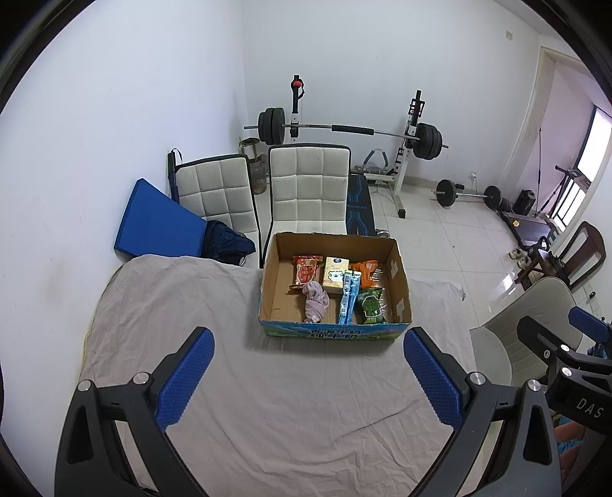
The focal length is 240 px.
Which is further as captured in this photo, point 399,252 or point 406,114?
point 406,114

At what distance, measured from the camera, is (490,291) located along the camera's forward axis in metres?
1.462

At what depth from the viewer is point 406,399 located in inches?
17.93

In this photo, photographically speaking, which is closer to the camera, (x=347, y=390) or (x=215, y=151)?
(x=347, y=390)

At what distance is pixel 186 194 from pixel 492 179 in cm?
304.4

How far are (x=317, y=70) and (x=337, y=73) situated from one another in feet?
0.540

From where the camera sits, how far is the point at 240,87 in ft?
4.801

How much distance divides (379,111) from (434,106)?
1.800ft

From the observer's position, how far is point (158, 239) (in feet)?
2.592

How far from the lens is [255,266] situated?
1079mm

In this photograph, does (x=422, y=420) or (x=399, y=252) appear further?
(x=399, y=252)

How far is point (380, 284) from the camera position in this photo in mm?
643

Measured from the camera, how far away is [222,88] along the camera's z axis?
3.918 ft

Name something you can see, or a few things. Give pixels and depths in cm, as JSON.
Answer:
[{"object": "table", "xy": [161, 306], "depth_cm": 58.2}, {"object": "red snack bag", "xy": [305, 272], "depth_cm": 63.4}, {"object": "orange snack bag", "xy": [365, 272], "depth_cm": 62.4}]

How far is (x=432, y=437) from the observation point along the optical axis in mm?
384

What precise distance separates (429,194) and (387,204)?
622 mm

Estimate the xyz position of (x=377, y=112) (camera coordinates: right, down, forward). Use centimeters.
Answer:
(62.0, -133.5, 168.4)

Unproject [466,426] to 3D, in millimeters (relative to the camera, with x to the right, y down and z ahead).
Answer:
(49, 50, 47)
